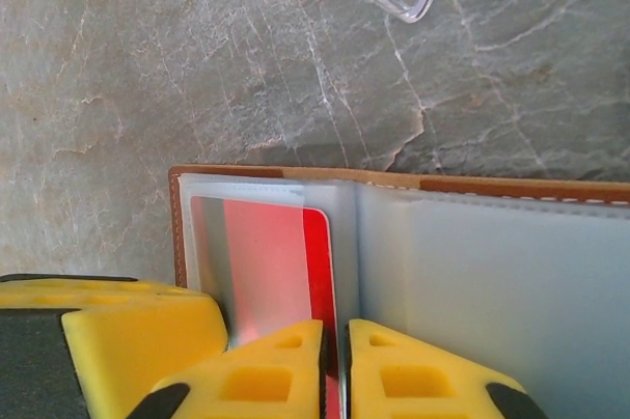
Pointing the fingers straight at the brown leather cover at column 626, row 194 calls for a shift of 43 millimeters to the right and 45 millimeters up.
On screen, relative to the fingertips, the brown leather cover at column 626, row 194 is higher.
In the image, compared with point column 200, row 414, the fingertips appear higher.
